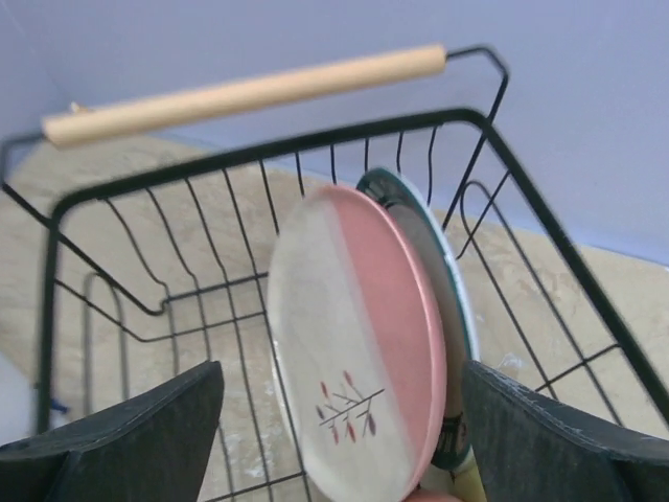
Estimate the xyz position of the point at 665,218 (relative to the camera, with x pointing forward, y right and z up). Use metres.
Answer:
(0.403, 0.303, 0.030)

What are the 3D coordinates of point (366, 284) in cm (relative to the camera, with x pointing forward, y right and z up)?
(28.6, 2.0, -2.1)

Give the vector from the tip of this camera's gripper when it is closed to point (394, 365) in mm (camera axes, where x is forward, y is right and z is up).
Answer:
(117, 33, -29)

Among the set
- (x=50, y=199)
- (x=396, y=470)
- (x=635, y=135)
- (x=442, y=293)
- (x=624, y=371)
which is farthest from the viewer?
(x=50, y=199)

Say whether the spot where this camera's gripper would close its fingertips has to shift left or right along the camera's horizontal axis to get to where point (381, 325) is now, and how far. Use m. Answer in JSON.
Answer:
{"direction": "right", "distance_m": 0.027}

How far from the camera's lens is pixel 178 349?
40.0 cm

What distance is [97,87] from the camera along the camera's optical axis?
0.53 m

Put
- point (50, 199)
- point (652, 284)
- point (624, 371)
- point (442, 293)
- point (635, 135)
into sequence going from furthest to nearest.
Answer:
point (50, 199)
point (652, 284)
point (624, 371)
point (635, 135)
point (442, 293)

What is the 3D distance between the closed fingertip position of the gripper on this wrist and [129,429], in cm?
7.3

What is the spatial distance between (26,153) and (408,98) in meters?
0.44

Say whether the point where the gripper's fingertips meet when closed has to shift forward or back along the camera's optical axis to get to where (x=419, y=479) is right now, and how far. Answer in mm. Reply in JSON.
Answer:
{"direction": "forward", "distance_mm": 100}

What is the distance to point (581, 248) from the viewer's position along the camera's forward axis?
1.472 ft

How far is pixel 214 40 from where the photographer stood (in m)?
0.42

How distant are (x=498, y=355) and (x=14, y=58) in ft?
1.90

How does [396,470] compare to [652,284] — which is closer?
[396,470]

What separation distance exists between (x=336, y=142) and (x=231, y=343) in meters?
0.20

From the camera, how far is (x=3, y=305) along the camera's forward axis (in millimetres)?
426

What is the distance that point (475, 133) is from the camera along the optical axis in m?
0.39

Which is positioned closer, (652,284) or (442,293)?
(442,293)

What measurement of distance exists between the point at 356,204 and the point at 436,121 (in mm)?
99

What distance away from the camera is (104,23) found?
0.45 metres

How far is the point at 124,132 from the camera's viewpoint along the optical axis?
0.27 metres

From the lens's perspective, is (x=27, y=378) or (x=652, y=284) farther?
(x=652, y=284)

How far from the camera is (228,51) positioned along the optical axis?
16.74 inches

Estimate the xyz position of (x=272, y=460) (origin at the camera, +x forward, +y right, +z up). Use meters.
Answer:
(0.353, -0.049, -0.164)

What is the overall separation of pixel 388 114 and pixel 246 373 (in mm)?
261

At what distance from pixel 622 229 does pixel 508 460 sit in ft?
1.36
